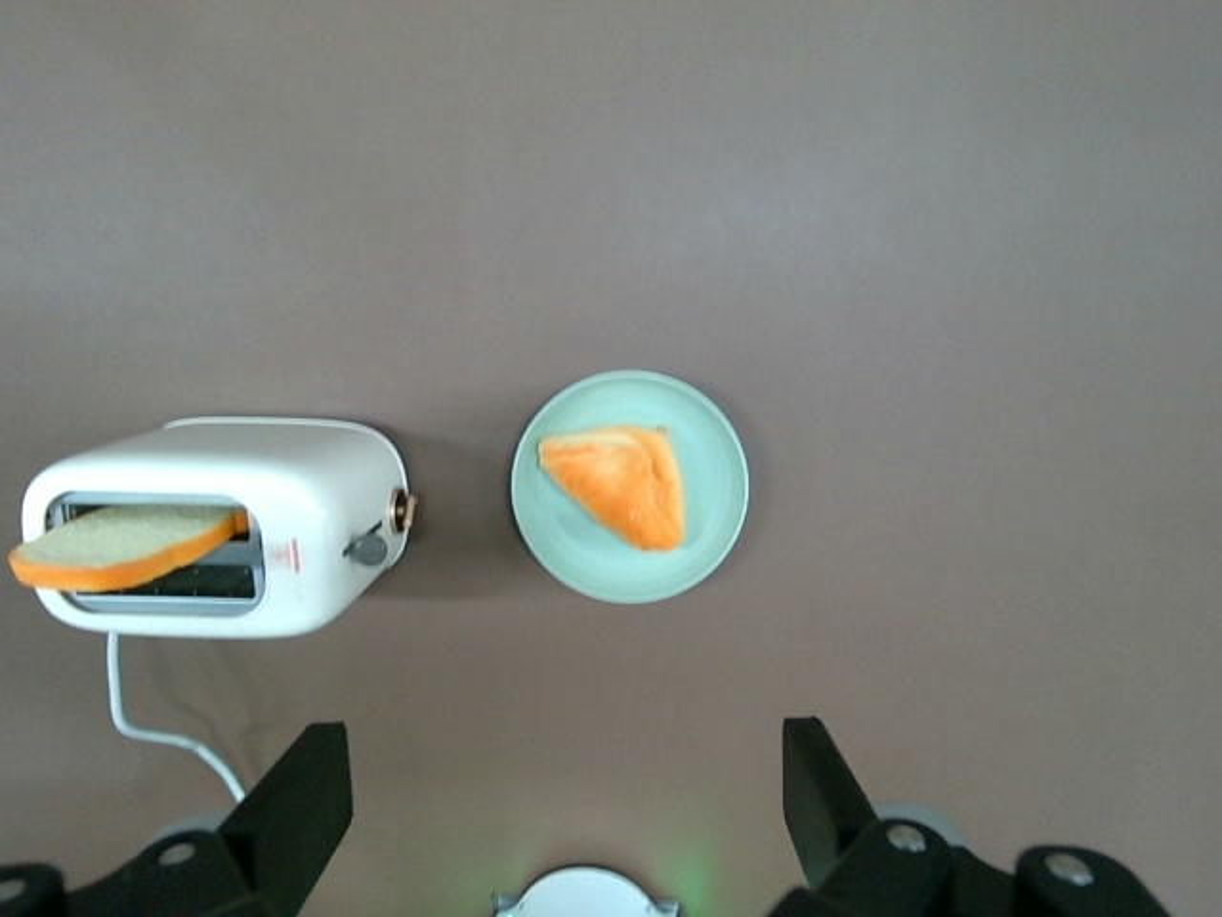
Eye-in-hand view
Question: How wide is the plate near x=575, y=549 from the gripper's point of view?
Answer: 20.0cm

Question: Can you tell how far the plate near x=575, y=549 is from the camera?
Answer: 64.9cm

